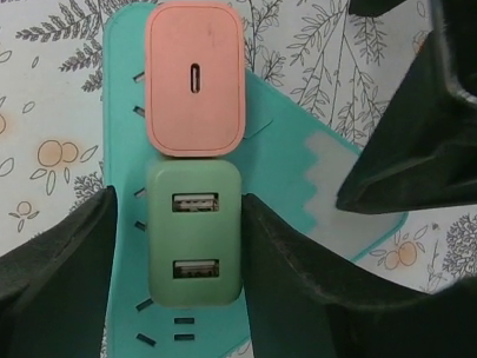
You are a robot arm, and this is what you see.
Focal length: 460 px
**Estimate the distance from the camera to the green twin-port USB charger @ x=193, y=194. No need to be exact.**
5 inches from the camera.

